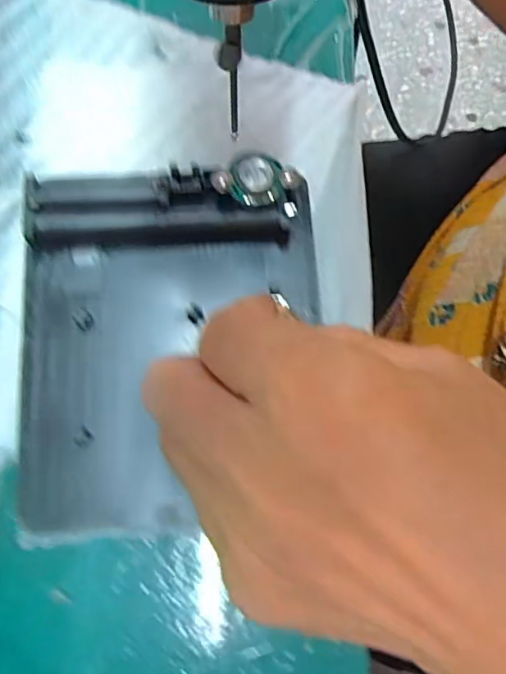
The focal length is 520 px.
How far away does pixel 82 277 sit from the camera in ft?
0.660

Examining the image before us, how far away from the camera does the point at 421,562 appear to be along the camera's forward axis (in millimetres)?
111

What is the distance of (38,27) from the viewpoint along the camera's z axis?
21.5 cm

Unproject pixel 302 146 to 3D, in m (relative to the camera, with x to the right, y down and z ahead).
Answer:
(0.020, -0.079, 0.219)

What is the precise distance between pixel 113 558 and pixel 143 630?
0.084ft

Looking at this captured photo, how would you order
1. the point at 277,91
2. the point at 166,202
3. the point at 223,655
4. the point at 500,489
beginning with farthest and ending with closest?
the point at 277,91 → the point at 166,202 → the point at 223,655 → the point at 500,489

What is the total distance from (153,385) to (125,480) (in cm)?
4.6

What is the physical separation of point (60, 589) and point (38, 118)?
7.05 inches

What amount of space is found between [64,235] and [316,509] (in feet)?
0.469

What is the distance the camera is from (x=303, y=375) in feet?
0.364

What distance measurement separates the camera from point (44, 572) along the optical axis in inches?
7.09

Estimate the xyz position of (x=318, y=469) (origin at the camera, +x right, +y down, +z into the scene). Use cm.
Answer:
(1.4, 2.8, 10.9)

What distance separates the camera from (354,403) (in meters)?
0.106

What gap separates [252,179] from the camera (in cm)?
19.5

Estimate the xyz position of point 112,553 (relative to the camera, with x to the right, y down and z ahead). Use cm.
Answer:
(-4.9, 7.6, 18.4)

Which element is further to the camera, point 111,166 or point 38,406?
point 111,166

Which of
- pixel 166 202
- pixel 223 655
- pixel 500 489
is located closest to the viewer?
pixel 500 489

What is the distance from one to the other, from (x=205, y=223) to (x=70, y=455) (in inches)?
3.87

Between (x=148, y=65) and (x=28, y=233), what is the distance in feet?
0.282

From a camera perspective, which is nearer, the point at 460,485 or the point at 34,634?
the point at 460,485

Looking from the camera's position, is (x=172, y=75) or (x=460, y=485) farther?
(x=172, y=75)

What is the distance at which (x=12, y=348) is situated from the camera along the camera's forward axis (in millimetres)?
198

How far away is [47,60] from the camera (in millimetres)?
215
